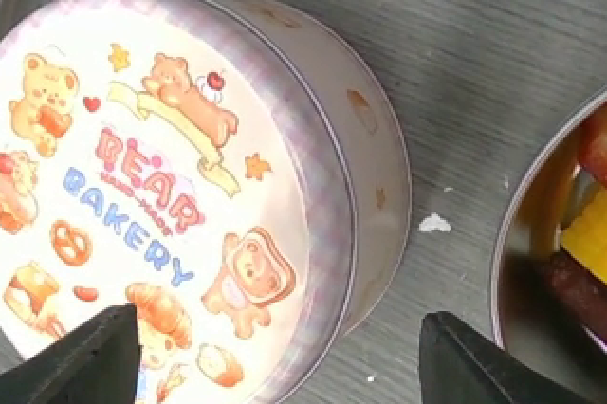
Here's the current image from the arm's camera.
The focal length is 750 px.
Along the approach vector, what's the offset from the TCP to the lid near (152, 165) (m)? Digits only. 0.06
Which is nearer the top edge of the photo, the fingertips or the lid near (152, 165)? the lid near (152, 165)
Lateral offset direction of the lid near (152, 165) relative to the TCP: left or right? left
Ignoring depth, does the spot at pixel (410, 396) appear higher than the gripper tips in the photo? no
